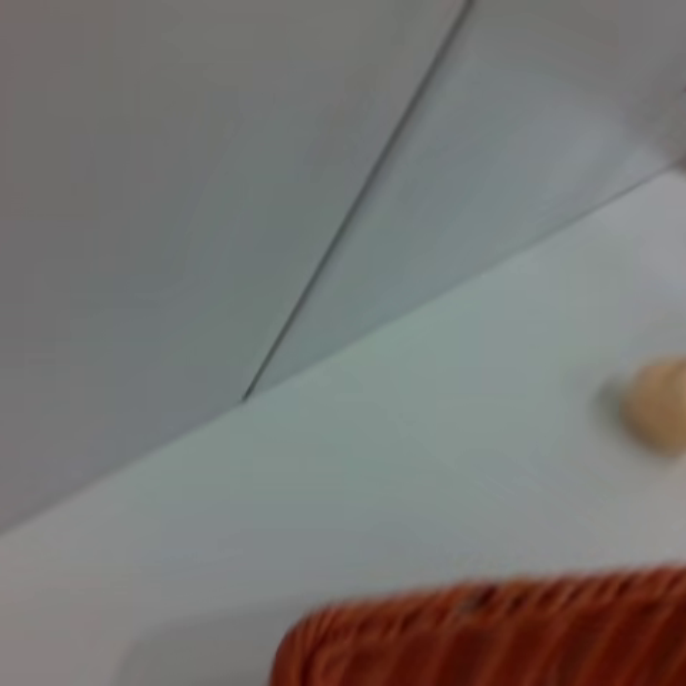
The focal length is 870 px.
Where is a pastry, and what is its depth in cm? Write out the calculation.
Location: (668, 405)
Endpoints: (666, 360), (666, 453)
Apparent size = 453 - 360 = 93 px
True size ≈ 5.6 cm
Depth = focal length × true size / apparent size = 870 × 5.6 / 93 = 52.4 cm
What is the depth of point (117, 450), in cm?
38.5
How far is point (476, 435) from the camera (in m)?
0.49
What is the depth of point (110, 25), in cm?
20.0
